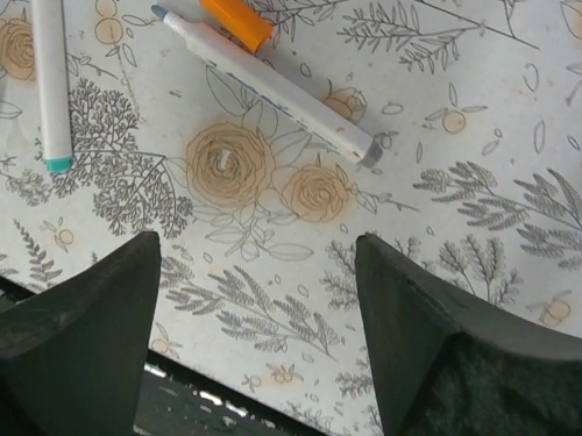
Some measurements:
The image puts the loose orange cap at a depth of 20.0 centimeters.
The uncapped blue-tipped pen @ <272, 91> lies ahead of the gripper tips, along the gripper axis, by 7.8 centimeters.
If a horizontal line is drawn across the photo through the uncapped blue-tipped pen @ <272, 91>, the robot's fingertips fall below it.
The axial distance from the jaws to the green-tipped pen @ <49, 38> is 10.2 centimeters.
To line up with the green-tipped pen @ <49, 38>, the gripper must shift left.
